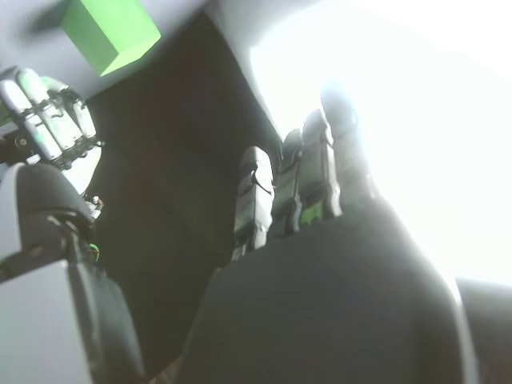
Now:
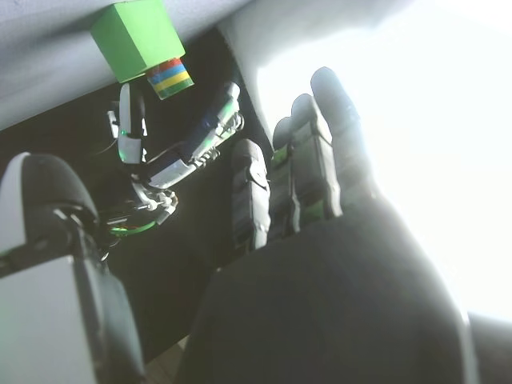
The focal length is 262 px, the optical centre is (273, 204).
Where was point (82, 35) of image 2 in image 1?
[56, 32]
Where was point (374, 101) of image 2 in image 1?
[375, 66]
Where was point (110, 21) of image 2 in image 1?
[76, 11]
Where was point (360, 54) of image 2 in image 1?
[354, 16]
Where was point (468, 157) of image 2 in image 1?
[485, 116]
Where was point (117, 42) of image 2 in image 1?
[87, 32]
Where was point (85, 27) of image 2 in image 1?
[56, 23]
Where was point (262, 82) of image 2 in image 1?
[255, 63]
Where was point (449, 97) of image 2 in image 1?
[457, 50]
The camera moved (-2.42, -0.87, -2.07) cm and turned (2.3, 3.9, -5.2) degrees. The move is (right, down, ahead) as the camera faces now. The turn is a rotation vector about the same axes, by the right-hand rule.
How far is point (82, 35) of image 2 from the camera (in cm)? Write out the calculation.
Match in image 1: (56, 32)
Lens distortion: too large to triangulate
Depth: about 30.1 cm
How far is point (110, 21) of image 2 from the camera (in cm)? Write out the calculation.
Match in image 1: (76, 11)
Lens distortion: too large to triangulate
Depth: about 26.7 cm
